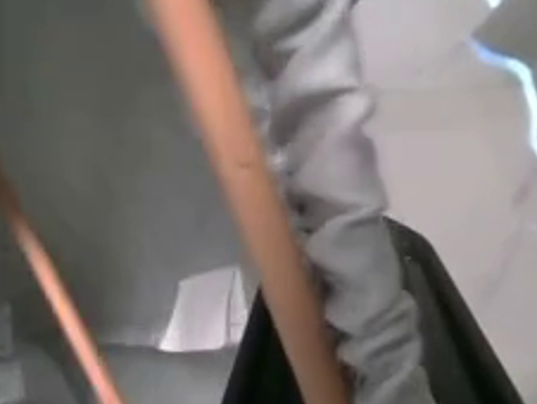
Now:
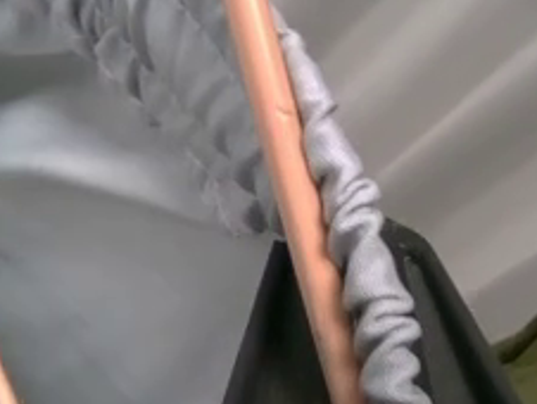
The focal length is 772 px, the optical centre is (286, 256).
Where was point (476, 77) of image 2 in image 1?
out of view
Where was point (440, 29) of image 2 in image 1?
out of view
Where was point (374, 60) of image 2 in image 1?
out of view
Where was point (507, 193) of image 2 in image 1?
out of view
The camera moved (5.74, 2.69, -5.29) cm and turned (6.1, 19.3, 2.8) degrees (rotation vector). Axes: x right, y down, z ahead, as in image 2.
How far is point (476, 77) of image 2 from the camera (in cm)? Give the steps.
Same point in image 1: out of view, so can't triangulate
Depth by eye ≈ 121.6 cm
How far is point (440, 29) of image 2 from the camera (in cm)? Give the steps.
Same point in image 1: out of view, so can't triangulate
Depth by eye ≈ 125.3 cm
